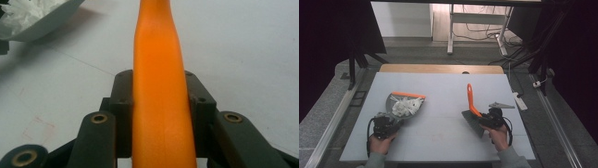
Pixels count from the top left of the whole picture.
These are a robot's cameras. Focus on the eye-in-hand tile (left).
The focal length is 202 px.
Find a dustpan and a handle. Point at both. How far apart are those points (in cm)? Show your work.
Dustpan: at (39, 15), depth ~ 31.6 cm
Handle: at (159, 79), depth ~ 8.6 cm
Offset in the image plane ~ 18.8 cm
Depth offset = 31.6 - 8.6 = 23.0 cm
Total distance = sqrt(offset in the image plane**2 + depth offset**2) = sqrt(18.8**2 + 23.0**2) = 29.7 cm
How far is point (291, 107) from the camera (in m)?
0.14
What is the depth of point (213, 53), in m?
0.20
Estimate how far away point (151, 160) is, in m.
0.07
